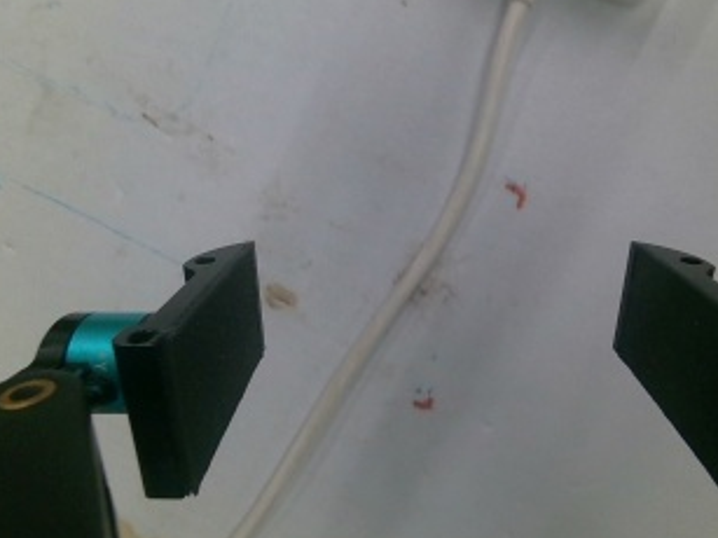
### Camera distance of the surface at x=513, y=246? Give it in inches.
Around 8.0 inches

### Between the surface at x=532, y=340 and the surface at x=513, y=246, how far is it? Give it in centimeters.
Around 3.9 centimeters

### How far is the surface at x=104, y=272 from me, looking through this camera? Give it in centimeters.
Around 25.9 centimeters

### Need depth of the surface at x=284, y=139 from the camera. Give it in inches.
Around 9.0 inches

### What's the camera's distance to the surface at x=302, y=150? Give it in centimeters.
Around 22.8 centimeters

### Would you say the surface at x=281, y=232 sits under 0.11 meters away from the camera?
No

